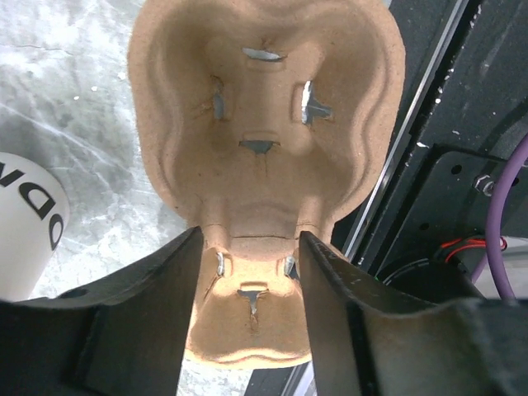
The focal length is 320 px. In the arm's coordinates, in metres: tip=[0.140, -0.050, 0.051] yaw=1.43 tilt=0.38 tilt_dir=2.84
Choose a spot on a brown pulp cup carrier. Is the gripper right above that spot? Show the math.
Brown pulp cup carrier: pixel (261, 160)
Spot straight below the gripper: (249, 230)
Gap right in the image ≈ 0.007 m
Gap up in the image ≈ 0.023 m
Image right, in the arm's axes = (cos(yaw), sin(yaw)) = (cos(1.43), sin(1.43)) = (0.140, 0.990)
Image up, in the arm's axes = (-sin(yaw), cos(yaw)) = (-0.990, 0.140)
Move = gap right × image right + gap up × image up = 0.007 × (0.140, 0.990) + 0.023 × (-0.990, 0.140) = (-0.022, 0.010) m
New position = tip + move = (0.140, -0.050) + (-0.022, 0.010) = (0.118, -0.040) m
Distance to move = √((-0.022)² + 0.010²) = 0.024 m
Lined up (within 0.02 m)? 0.024 ≥ 0.02, so no
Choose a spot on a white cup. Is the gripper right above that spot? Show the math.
White cup: pixel (34, 200)
Spot straight below the gripper: (249, 230)
Gap right in the image ≈ -0.104 m
Gap up in the image ≈ 0.010 m
Image right, in the arm's axes = (cos(yaw), sin(yaw)) = (cos(1.43), sin(1.43)) = (0.140, 0.990)
Image up, in the arm's axes = (-sin(yaw), cos(yaw)) = (-0.990, 0.140)
Move = gap right × image right + gap up × image up = -0.104 × (0.140, 0.990) + 0.010 × (-0.990, 0.140) = (-0.024, -0.102) m
New position = tip + move = (0.140, -0.050) + (-0.024, -0.102) = (0.116, -0.152) m
Distance to move = √((-0.024)² + (-0.102)²) = 0.105 m
Lined up (within 0.02 m)? 0.105 ≥ 0.02, so no
